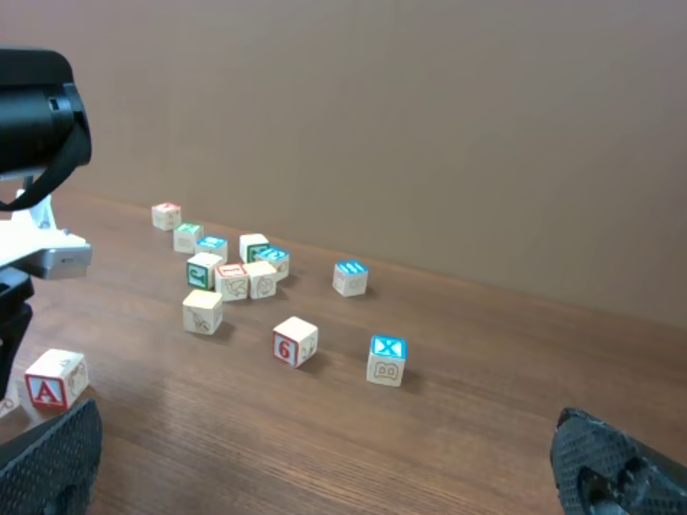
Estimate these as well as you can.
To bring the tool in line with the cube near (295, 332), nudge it left.
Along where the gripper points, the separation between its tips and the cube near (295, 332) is 0.277 m.
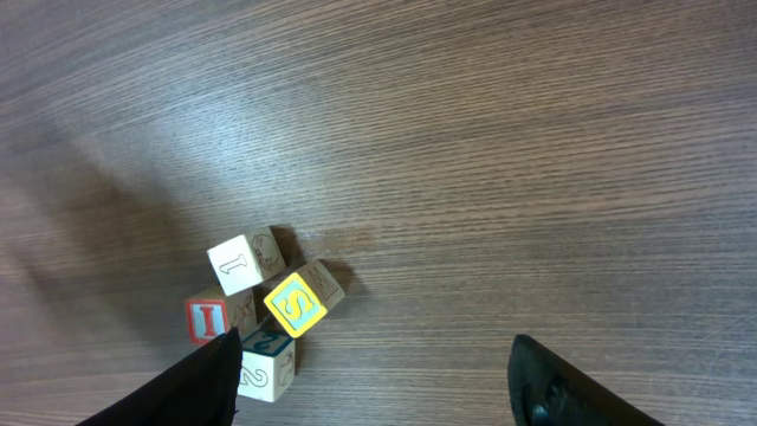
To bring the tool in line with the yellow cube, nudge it left.
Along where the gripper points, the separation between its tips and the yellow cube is 0.102 m.
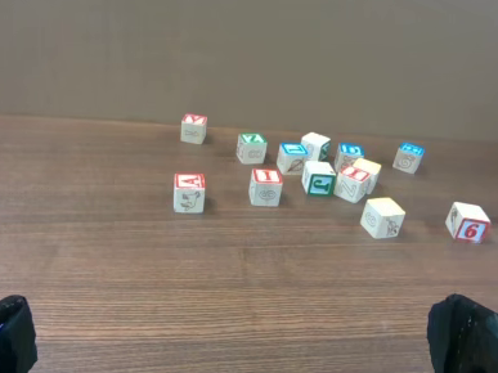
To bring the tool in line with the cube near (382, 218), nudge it right.
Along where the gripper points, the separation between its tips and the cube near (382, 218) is 0.285 m.
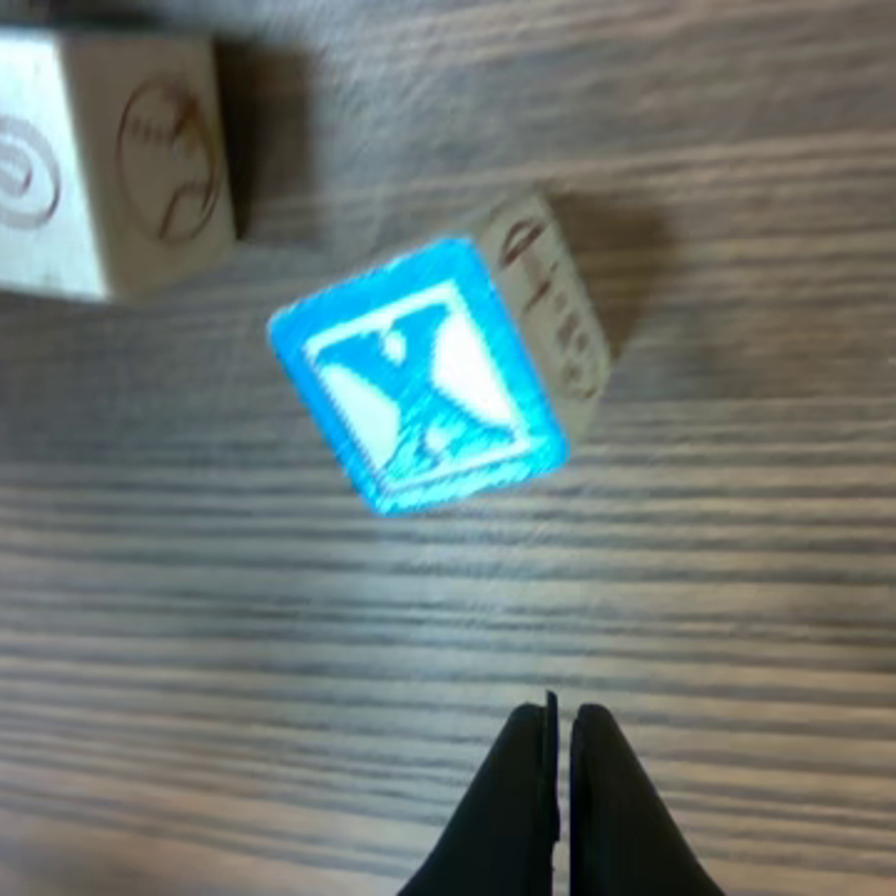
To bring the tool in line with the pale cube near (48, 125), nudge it left.
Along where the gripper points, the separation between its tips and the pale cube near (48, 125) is 0.026 m.
